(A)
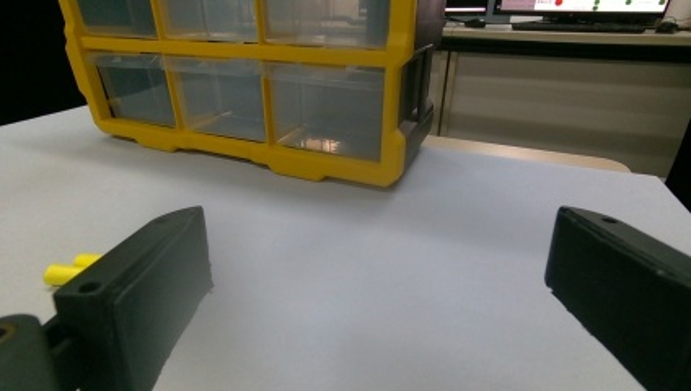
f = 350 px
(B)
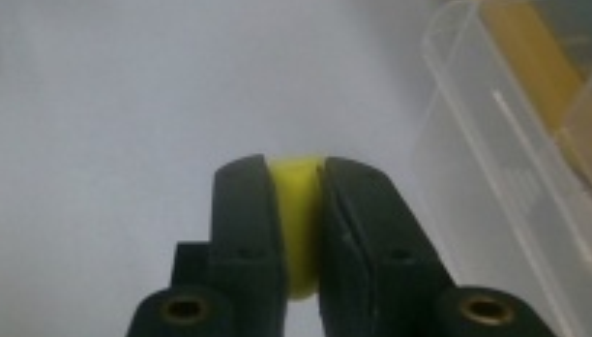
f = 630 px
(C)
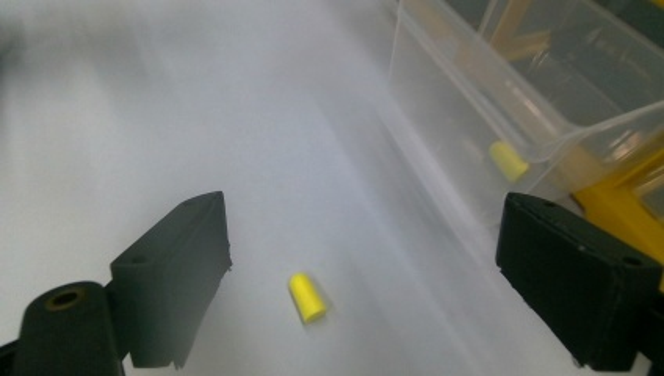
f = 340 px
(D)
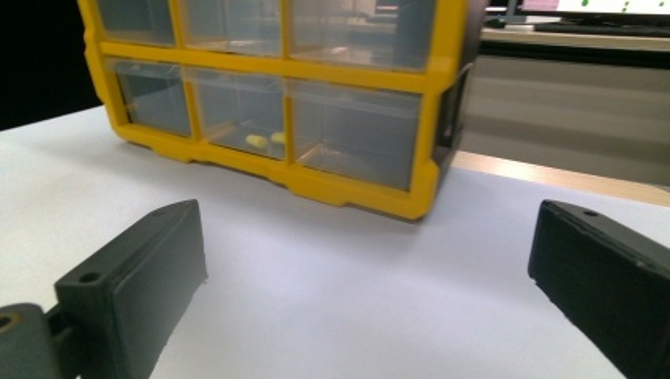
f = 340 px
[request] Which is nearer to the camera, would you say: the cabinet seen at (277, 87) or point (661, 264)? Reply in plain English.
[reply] Should be point (661, 264).
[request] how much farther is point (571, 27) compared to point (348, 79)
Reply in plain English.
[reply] Just about 101.2 cm.
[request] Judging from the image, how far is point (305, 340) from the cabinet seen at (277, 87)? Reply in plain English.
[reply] Looks like 19.9 cm.
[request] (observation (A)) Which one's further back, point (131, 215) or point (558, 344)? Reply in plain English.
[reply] That would be point (131, 215).
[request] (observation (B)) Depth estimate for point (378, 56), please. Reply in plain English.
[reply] Point (378, 56) sits about 30.4 cm away.
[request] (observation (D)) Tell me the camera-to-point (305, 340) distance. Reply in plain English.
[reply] It's roughly 18.9 cm from the lens.
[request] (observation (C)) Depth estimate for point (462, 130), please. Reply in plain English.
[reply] Maybe 17.0 cm.
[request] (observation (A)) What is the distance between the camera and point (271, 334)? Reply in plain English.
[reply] Roughly 18.4 cm from the viewpoint.
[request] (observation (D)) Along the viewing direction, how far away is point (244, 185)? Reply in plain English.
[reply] I'd say 33.7 cm.
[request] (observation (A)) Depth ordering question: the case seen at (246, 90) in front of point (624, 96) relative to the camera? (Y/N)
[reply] Y
